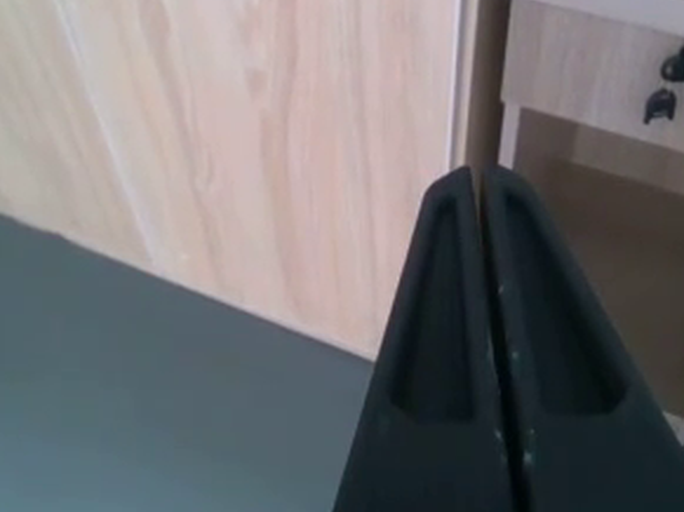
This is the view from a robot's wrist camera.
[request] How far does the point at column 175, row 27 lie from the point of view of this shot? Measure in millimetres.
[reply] About 719mm.
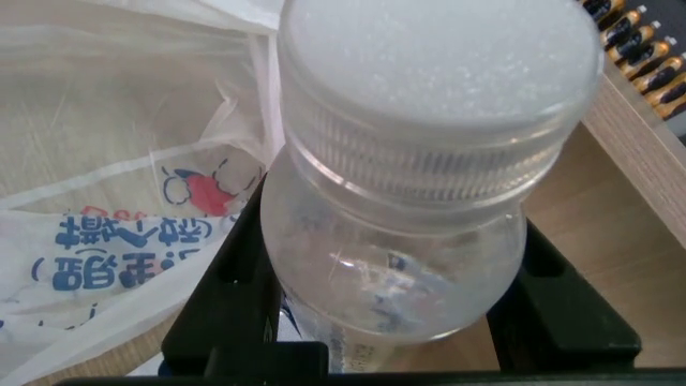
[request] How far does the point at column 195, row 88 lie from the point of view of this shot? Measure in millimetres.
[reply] About 310mm.
